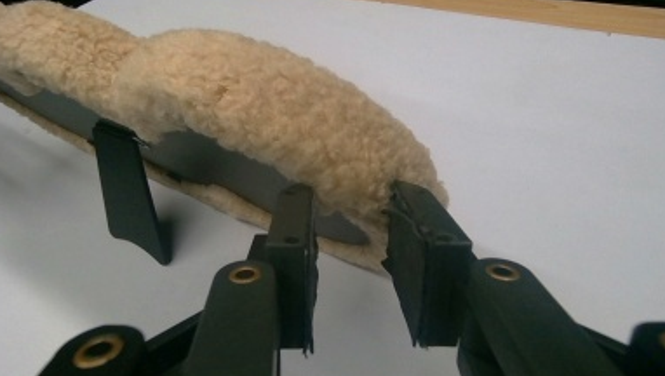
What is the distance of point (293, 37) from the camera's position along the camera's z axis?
0.36 m

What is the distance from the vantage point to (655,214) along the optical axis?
7.71 inches

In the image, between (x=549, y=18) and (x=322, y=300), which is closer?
(x=322, y=300)

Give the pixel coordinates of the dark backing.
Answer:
[213, 159]

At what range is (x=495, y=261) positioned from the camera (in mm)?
74

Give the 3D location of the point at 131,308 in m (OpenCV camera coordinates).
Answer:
(-0.104, 0.062, 0.190)

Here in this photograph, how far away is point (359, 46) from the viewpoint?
34.0cm

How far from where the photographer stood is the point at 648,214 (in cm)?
19.6

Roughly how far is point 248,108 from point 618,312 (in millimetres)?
178

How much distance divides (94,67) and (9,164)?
237 mm

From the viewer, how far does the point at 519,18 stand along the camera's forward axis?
0.38 metres

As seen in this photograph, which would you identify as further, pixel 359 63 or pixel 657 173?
pixel 359 63

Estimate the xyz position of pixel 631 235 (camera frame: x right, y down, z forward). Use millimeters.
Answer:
(146, 23, 189)

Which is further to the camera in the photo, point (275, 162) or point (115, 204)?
point (115, 204)

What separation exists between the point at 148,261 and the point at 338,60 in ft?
0.73

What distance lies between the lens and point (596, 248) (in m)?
0.19

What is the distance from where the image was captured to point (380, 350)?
0.17 m

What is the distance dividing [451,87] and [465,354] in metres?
0.24
